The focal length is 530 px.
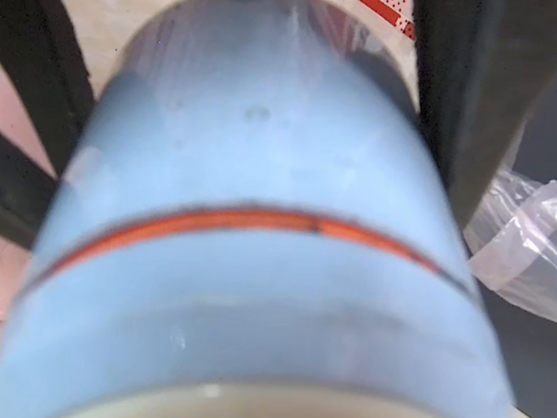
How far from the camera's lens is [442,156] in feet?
0.23

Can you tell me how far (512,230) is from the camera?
0.614 ft

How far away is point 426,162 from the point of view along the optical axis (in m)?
0.07

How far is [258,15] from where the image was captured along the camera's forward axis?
73 mm

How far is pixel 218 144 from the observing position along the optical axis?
5.6 cm

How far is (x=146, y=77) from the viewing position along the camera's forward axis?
6.9 cm

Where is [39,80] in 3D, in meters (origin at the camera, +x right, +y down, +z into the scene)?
(-0.041, -0.020, 0.096)

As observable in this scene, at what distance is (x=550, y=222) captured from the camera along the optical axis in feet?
0.61

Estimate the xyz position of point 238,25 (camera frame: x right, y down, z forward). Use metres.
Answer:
(-0.005, -0.022, 0.072)

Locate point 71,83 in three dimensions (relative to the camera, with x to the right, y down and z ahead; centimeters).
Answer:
(-3.6, -2.0, 9.7)

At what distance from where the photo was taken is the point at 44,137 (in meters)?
0.10

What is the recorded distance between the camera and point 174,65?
0.07 meters
